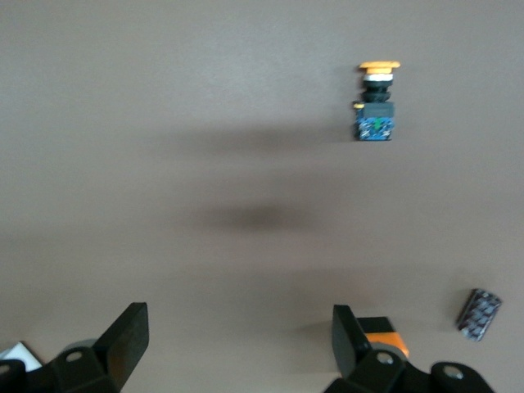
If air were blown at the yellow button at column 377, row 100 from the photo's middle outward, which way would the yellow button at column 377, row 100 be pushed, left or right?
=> right
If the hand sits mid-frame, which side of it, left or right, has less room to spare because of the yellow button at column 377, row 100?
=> right
